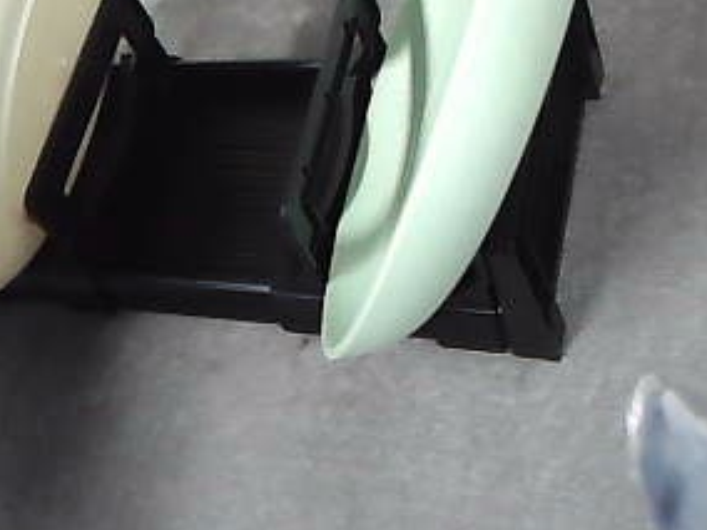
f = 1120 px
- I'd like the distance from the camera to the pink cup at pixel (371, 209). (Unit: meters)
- I can't spot any pink cup.
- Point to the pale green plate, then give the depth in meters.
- (486, 11), 0.247 m
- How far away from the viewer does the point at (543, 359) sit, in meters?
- 0.385 m
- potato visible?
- no
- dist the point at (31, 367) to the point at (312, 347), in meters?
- 0.120 m
